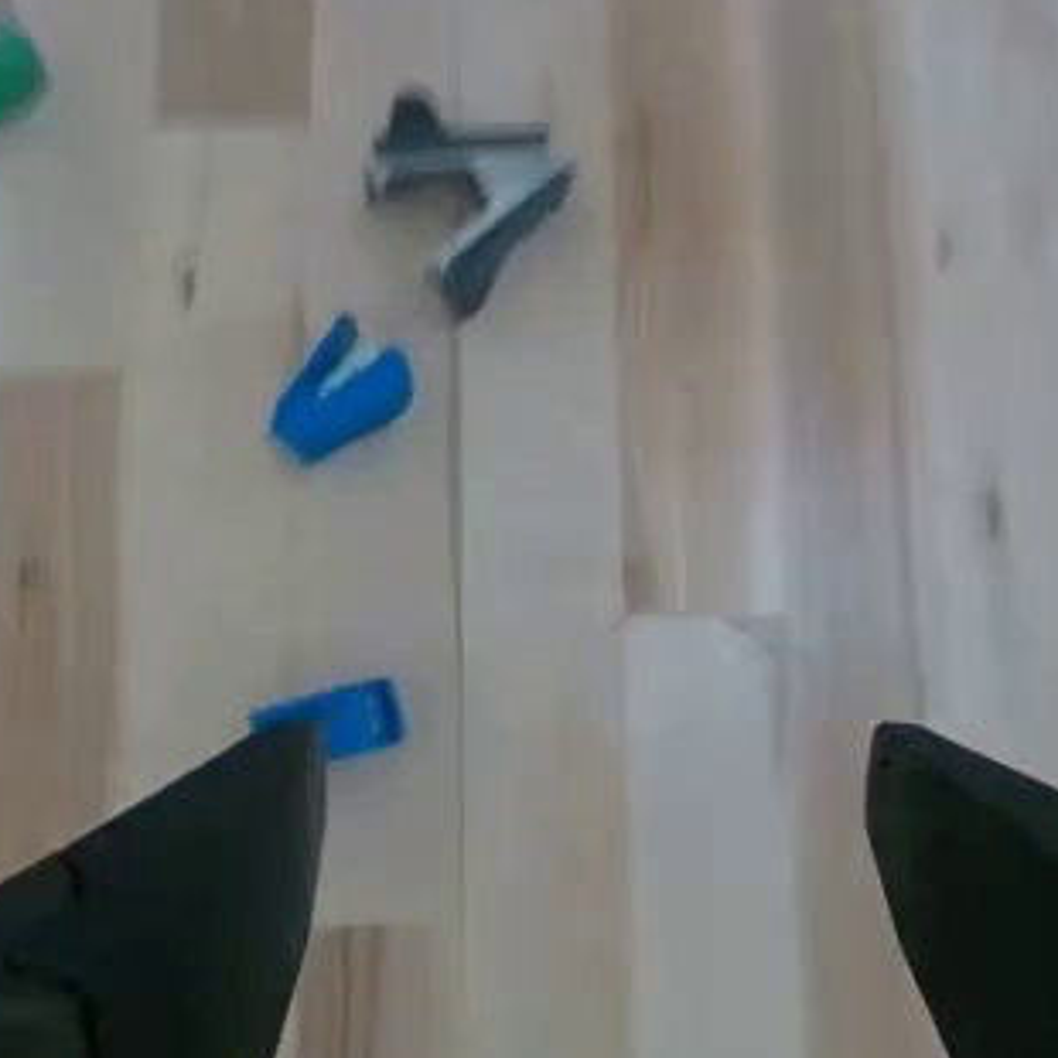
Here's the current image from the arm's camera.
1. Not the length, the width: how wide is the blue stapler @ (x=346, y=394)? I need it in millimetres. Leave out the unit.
26
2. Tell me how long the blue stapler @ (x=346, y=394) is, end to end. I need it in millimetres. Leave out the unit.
37
